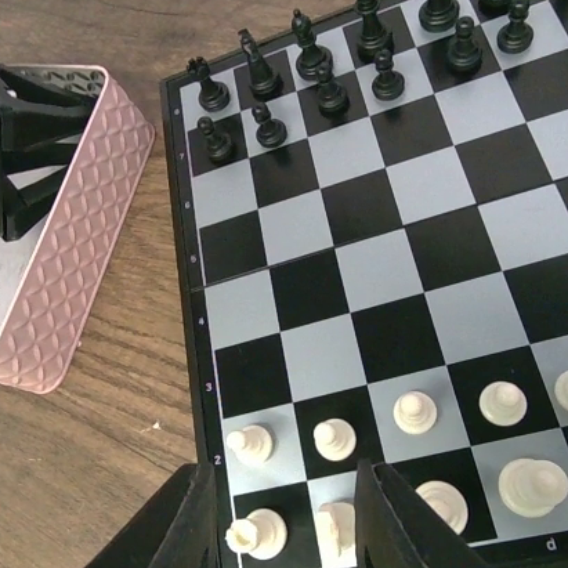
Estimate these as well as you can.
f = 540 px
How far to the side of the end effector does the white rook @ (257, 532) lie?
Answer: 0.9 centimetres left
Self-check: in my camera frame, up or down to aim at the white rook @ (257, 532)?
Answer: Down
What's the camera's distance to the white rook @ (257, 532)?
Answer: 18.9 centimetres
